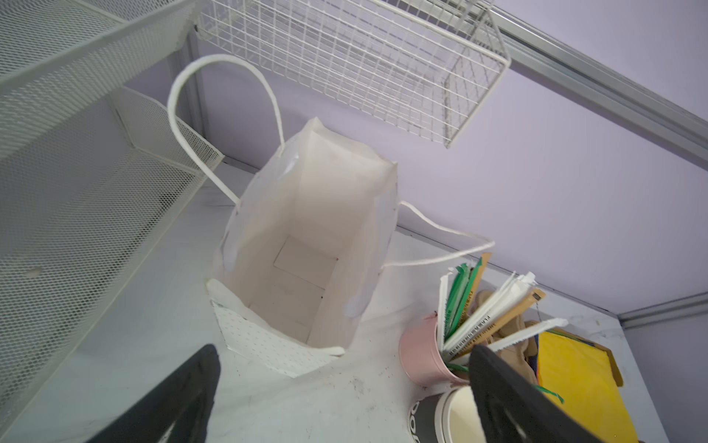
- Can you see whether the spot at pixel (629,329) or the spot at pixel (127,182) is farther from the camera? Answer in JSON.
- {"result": "spot at pixel (629,329)"}
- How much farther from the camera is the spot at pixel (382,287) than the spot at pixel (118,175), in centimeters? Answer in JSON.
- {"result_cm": 16.8}
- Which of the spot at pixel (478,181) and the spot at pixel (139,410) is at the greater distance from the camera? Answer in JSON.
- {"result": "spot at pixel (478,181)"}
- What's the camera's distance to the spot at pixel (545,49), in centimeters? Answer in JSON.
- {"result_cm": 29.4}
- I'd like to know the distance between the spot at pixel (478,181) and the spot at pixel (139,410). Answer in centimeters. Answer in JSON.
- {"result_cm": 52.9}
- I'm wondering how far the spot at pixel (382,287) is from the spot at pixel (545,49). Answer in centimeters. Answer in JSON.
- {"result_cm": 41.5}
